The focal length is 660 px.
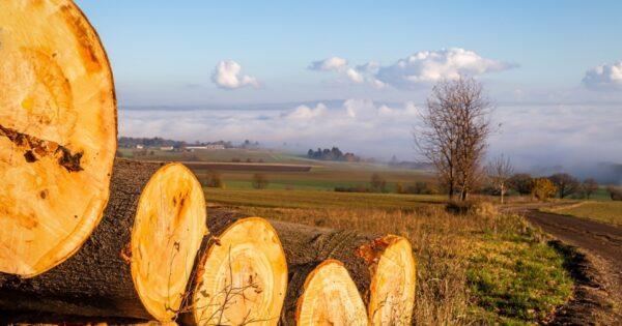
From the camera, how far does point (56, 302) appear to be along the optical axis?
156 inches

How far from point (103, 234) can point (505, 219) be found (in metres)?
23.4

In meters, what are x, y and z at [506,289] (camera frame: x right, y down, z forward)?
(3.33, 2.16, 11.23)

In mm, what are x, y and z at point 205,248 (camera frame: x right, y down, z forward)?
(-748, 611, 4684)

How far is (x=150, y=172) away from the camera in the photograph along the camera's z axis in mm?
4230

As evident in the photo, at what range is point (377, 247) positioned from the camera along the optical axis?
679 cm

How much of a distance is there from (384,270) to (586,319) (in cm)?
419

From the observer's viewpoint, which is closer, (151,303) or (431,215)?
(151,303)

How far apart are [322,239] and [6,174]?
3700mm

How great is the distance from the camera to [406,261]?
7.36 meters

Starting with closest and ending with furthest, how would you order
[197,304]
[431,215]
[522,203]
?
[197,304], [431,215], [522,203]

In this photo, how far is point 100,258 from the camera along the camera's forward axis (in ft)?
12.6

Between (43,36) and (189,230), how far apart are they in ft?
5.72

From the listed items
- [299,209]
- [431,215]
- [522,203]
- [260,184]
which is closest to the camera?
[431,215]

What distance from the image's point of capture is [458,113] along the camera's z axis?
130ft

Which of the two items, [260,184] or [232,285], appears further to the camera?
[260,184]

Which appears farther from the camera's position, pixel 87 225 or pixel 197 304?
pixel 197 304

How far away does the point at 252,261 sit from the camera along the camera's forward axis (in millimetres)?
5086

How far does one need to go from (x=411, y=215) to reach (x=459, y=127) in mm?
17464

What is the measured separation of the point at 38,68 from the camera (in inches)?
130

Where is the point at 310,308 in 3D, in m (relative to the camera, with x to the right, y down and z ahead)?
(0.00, 1.22, 5.52)

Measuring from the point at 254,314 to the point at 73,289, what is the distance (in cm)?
164

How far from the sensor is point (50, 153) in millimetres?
3391
